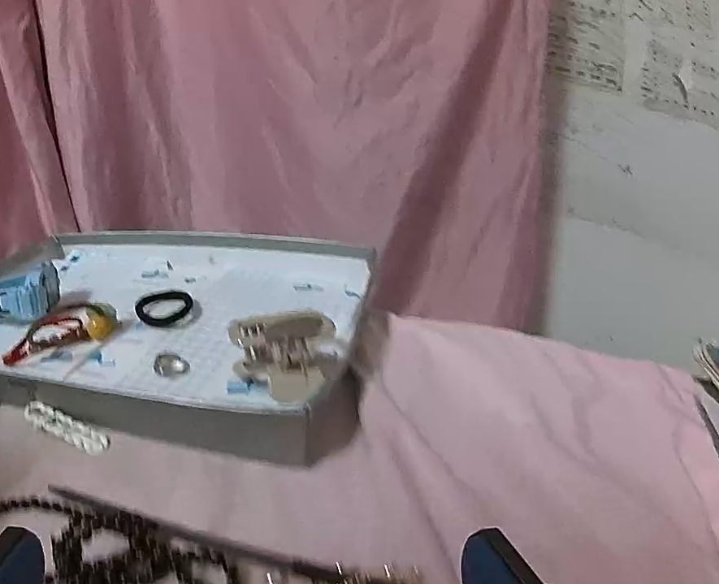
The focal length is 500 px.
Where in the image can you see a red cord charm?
(58, 329)

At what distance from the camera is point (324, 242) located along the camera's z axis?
1.428 ft

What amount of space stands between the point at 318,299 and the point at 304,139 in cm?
51.5

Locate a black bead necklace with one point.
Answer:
(115, 577)

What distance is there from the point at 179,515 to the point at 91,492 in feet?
0.155

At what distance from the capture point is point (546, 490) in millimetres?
221

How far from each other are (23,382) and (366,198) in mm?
680

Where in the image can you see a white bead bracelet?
(67, 430)

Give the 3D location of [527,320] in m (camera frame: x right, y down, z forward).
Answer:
(0.328, 0.043, 0.937)

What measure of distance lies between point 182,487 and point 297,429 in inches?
2.39

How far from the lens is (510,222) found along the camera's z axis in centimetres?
81.6

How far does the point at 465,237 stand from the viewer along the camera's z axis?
85.8 centimetres

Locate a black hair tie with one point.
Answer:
(166,310)

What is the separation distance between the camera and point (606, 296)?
2.932 ft

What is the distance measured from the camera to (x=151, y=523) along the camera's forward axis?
17.8cm

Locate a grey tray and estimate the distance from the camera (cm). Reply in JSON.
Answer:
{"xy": [197, 422], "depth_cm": 22.1}

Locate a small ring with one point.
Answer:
(170, 365)

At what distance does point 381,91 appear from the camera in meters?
0.769

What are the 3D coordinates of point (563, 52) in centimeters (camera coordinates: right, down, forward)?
(37.6, -43.3, 76.5)

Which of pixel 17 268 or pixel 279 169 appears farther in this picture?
pixel 279 169

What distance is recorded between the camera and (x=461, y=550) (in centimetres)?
18.6

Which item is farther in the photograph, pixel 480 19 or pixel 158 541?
pixel 480 19

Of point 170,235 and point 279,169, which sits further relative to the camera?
point 279,169
